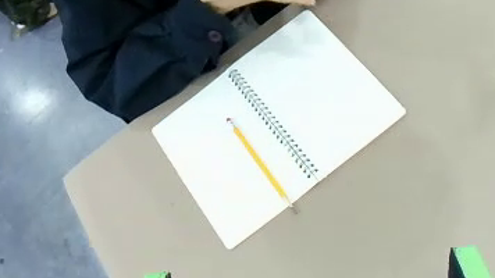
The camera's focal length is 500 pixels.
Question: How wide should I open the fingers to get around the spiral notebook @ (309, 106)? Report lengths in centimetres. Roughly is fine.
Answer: Close to 28 cm.

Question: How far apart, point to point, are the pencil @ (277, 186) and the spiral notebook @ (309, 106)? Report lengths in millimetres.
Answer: Somewhere around 113 mm.

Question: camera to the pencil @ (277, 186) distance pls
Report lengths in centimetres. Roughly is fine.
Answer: Approximately 62 cm.

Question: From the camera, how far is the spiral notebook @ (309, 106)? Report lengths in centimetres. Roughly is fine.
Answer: Estimated at 65 cm.

